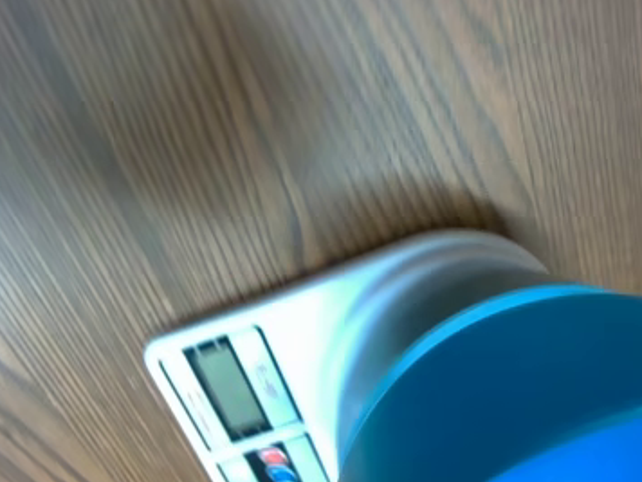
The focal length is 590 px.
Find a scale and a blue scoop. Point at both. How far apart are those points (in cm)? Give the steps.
Scale: pixel (269, 372), depth ≈ 30.6 cm
Blue scoop: pixel (630, 475), depth ≈ 10.3 cm
Gap across the image ≈ 9.0 cm
Depth gap = 30.6 - 10.3 = 20.3 cm
Straight-line distance = sqrt(gap across the image^2 + depth gap^2) = sqrt(9.0^2 + 20.3^2) = 22.2 cm
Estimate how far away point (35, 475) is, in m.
0.321
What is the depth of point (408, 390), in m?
0.094
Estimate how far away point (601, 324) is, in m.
0.084
